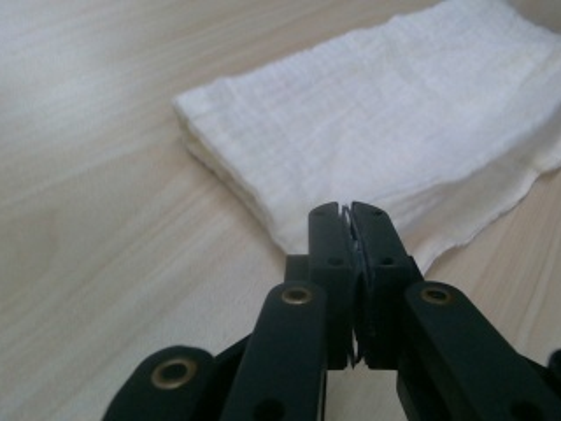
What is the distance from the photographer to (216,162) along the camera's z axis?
0.175 meters

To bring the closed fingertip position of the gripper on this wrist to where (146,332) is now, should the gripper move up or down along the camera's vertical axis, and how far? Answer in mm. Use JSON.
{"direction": "down", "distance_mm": 35}

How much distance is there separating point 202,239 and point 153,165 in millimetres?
45

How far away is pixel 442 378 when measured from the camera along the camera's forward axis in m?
0.051

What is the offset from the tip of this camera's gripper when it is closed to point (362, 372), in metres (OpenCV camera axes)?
(0.011, 0.050, 0.021)

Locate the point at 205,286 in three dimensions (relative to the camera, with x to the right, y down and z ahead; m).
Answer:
(-0.028, 0.029, 0.146)

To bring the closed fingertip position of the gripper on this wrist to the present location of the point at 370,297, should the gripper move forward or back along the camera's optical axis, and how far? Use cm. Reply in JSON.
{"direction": "back", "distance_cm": 3.7}

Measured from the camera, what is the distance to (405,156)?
18.4cm

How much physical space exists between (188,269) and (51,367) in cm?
5.2

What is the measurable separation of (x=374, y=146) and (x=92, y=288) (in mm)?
137

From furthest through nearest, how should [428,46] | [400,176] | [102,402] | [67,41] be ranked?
[428,46], [67,41], [400,176], [102,402]

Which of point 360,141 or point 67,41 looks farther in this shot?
point 67,41

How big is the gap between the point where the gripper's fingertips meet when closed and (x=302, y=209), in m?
0.050

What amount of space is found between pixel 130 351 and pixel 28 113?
0.417 feet

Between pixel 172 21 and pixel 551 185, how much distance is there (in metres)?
0.245

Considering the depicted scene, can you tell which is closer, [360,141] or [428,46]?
[360,141]

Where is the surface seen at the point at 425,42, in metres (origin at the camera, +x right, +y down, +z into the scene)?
(0.095, -0.110, 0.242)

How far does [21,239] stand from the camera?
15.0 cm

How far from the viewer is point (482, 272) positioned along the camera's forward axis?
0.528 feet

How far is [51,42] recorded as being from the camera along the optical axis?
218mm

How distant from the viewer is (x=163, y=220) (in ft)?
0.529

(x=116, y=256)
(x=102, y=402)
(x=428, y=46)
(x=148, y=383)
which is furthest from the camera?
(x=428, y=46)

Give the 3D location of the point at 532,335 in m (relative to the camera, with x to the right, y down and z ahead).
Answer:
(0.102, 0.051, 0.146)

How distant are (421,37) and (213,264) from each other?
203mm

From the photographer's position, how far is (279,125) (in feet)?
0.618

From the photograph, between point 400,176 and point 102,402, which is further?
point 400,176

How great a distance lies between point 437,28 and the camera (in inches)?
9.92
